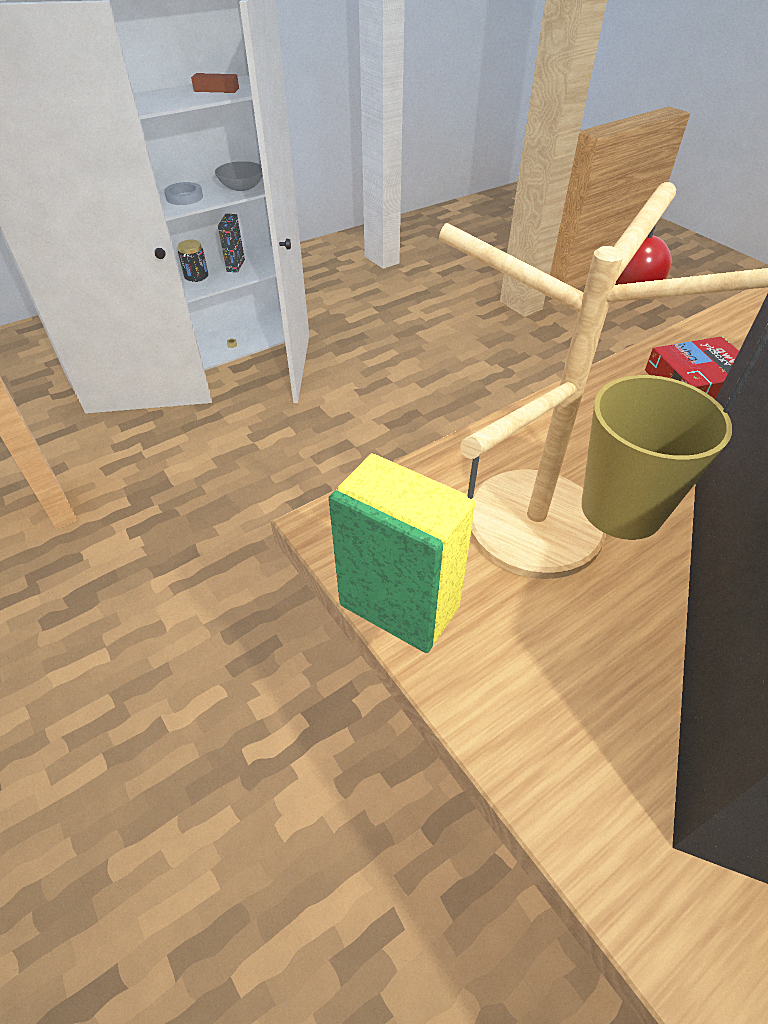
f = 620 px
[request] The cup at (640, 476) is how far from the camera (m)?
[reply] 0.351 meters
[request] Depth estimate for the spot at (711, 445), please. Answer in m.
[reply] 0.364 meters
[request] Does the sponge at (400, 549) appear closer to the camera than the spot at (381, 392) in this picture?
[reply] yes
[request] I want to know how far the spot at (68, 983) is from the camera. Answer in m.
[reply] 0.988 meters
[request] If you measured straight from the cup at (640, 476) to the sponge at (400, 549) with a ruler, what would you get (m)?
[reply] 0.158 meters
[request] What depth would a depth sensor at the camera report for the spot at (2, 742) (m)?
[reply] 1.247 meters
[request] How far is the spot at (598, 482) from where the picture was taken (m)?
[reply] 0.380 meters
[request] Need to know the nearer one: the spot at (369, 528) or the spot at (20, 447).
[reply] the spot at (369, 528)
